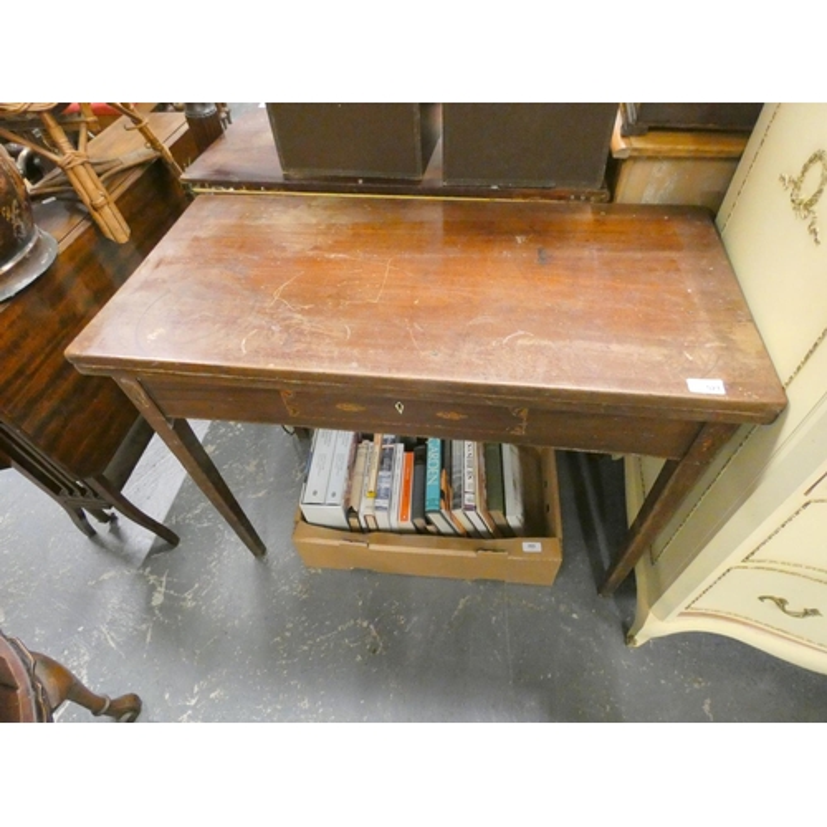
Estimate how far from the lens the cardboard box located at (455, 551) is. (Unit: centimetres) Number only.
105.6
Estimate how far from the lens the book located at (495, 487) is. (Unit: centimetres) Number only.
109.2
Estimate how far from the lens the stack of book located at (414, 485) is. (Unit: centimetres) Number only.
109.9
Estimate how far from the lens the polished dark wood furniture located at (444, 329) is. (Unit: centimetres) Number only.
72.2
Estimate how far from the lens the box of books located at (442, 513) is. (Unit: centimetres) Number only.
104.6
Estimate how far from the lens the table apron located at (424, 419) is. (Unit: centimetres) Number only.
75.2
